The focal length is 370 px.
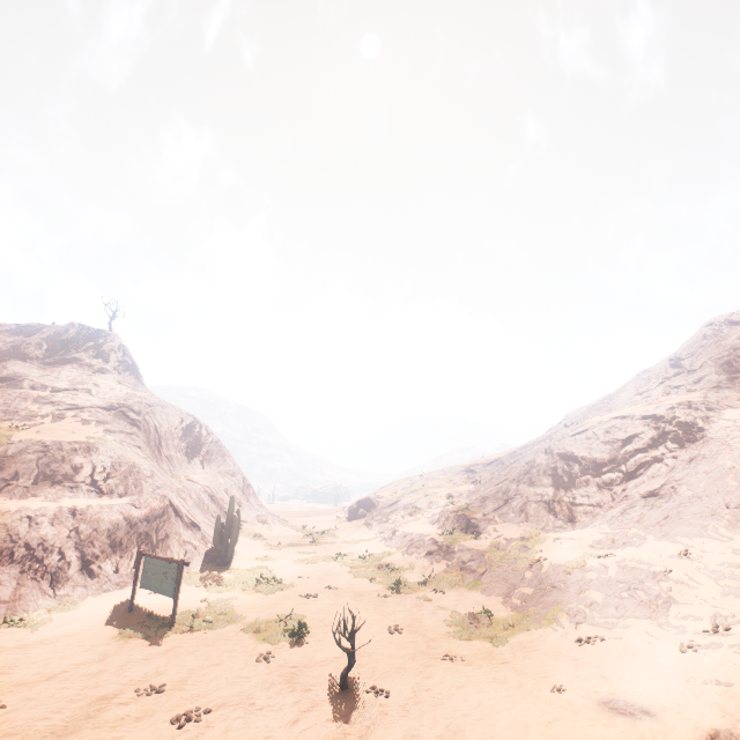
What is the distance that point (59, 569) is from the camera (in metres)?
15.5

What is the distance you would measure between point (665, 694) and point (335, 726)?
7.29m

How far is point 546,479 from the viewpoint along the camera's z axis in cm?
2639

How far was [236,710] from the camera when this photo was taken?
872 cm

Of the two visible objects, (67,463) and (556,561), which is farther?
(67,463)

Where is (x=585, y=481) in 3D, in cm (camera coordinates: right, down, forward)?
(1407, 728, 2414)

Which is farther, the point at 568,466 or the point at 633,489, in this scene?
the point at 568,466

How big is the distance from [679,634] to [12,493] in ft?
87.9

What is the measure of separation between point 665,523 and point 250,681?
57.5 feet

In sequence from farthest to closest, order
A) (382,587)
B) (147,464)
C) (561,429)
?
1. (561,429)
2. (147,464)
3. (382,587)

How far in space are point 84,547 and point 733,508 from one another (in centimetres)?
2794

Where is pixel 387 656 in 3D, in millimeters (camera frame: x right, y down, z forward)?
(560, 8949, 11570)

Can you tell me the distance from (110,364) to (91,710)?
38.0m

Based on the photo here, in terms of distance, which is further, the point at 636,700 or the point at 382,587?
the point at 382,587

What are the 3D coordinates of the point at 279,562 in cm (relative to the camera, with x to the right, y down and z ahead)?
(-595, 1263, 2427)

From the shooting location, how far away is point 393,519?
3666 centimetres

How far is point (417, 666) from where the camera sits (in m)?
10.9

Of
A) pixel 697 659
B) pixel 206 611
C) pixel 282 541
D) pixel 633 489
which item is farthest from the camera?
pixel 282 541

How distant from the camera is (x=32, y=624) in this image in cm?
1288

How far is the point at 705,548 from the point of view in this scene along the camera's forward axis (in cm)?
1370

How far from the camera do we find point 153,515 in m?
20.7

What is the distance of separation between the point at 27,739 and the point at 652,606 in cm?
1677

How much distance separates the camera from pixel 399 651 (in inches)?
468
